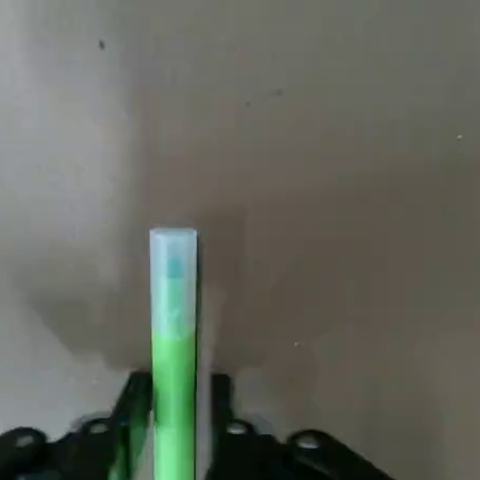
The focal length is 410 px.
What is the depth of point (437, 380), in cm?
15.6
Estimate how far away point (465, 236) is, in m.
0.14
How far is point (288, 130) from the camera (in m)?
0.13
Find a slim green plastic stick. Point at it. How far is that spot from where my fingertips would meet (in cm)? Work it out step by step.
Where the fingertips would meet: pixel (181, 395), depth ≈ 15.6 cm
Slim green plastic stick: pixel (175, 415), depth ≈ 13.8 cm
Ahead = object depth - fingertip depth = 13.8 - 15.6 = -1.8 cm
Right of the fingertips ≈ -0.1 cm
Down from the fingertips ≈ 0.1 cm
Straight-line distance = √(ahead² + right² + down²) = √((-1.8)² + (-0.1)² + 0.1²) = 1.8 cm
